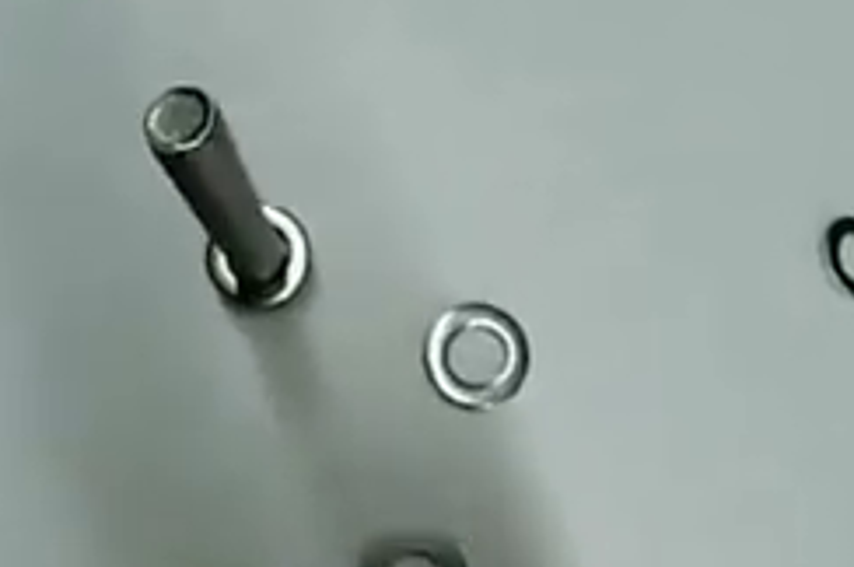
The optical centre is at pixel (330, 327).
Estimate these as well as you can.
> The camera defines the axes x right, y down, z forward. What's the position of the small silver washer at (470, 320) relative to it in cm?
(1.7, 0.1, 13.8)
